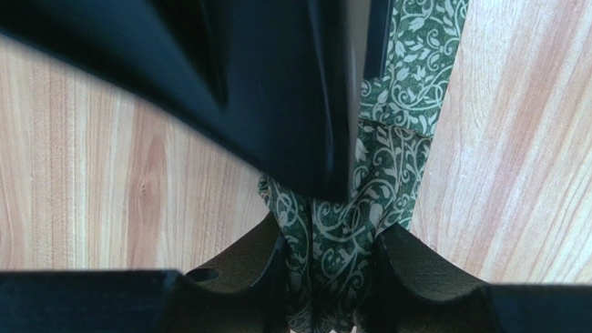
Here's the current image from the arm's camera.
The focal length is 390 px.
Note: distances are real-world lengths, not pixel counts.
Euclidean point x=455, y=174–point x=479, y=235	0.028m
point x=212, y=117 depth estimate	0.073m
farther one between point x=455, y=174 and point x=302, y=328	Point x=455, y=174
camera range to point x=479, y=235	0.150m
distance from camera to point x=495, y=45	0.129m
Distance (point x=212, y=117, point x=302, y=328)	0.065m
